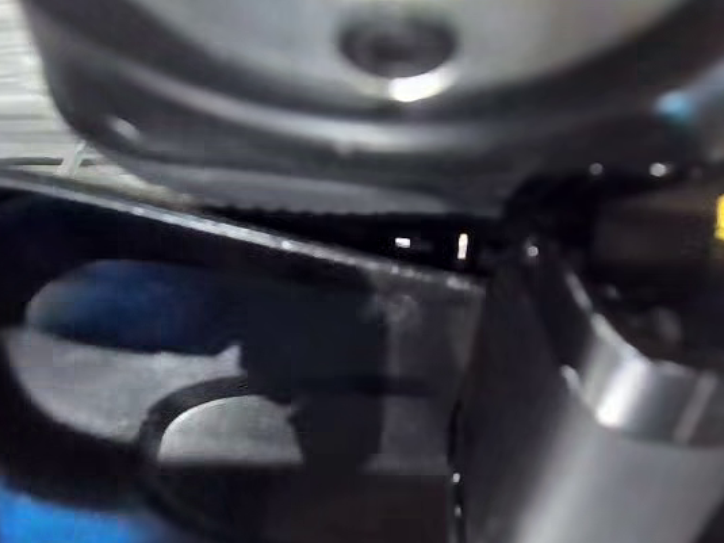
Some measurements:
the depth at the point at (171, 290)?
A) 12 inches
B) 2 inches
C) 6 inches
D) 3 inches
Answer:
D) 3 inches
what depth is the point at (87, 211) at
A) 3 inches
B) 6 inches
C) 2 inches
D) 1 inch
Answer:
A) 3 inches
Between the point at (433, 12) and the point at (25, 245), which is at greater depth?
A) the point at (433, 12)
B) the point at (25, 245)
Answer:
B) the point at (25, 245)
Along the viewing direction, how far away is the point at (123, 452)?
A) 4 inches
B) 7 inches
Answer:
A) 4 inches
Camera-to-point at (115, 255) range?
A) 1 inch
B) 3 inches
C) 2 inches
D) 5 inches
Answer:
B) 3 inches
